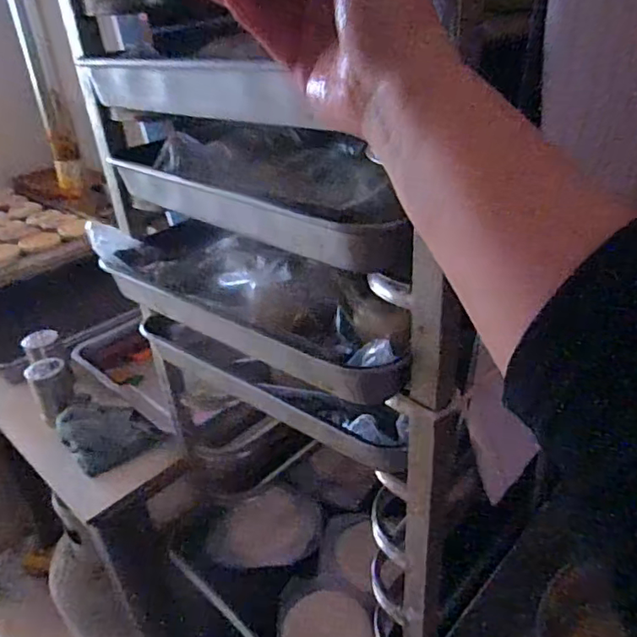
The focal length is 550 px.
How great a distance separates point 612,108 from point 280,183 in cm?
30.0

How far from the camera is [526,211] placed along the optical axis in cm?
22.0

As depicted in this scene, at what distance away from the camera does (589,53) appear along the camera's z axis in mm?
294

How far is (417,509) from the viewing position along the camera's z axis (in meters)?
0.476

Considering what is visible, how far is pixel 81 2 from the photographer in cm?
55.2

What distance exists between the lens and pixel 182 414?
888 millimetres

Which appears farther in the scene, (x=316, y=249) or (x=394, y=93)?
(x=316, y=249)

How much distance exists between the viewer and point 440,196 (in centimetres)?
23.4

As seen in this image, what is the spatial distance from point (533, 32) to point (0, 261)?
61.13 inches

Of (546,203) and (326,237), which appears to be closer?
(546,203)

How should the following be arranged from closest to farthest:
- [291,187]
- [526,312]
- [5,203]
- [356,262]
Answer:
1. [526,312]
2. [356,262]
3. [291,187]
4. [5,203]

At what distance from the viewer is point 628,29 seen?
0.278m

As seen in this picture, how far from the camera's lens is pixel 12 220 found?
1832 millimetres

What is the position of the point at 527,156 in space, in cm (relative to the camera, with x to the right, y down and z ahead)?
(8.5, -6.6, 22.4)

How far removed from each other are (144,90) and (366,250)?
0.250 metres

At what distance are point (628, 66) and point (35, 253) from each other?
1577 mm

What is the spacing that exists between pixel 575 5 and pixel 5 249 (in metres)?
1.625

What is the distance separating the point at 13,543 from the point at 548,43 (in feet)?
6.320

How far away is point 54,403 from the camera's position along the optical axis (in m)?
1.009

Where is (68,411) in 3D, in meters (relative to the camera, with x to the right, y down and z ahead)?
(-0.436, 0.162, 0.954)

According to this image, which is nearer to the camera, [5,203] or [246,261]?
[246,261]

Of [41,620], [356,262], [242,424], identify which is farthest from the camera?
[41,620]

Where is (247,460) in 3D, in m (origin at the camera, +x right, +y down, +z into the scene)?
(-0.124, 0.247, 0.952)
